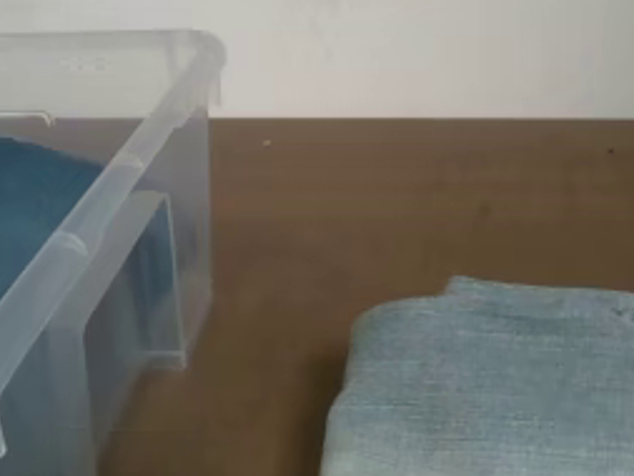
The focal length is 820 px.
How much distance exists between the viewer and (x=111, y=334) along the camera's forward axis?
319 millimetres

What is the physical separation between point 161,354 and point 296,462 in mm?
91

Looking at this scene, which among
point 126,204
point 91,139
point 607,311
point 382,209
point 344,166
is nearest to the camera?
point 126,204

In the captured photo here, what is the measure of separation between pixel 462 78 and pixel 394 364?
360mm

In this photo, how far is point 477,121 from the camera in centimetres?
62.3

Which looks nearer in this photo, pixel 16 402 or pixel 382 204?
pixel 16 402

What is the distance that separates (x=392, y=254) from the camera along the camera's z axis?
469 millimetres

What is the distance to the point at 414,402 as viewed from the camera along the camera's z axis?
0.946 ft

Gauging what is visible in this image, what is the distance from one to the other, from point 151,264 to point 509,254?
21.3 centimetres

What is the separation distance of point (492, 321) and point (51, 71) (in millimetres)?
256

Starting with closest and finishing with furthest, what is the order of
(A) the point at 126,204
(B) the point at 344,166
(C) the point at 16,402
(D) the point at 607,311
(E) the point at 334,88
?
(C) the point at 16,402 < (A) the point at 126,204 < (D) the point at 607,311 < (B) the point at 344,166 < (E) the point at 334,88

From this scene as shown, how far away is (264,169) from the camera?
1.860 feet

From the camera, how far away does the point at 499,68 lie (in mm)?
600

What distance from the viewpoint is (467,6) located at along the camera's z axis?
57.9cm

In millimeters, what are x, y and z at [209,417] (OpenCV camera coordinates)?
(-48, 79, 361)

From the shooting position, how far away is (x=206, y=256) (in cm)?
41.5

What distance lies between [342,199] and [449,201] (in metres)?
0.068

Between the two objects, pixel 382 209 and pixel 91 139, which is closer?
pixel 91 139

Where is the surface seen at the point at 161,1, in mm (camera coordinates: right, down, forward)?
(-118, -179, 600)

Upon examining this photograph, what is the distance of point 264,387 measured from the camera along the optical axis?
376mm

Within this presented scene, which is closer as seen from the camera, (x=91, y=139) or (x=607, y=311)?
(x=607, y=311)

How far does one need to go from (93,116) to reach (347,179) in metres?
0.194

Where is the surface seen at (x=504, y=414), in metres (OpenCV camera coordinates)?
(0.063, 0.059, 0.281)
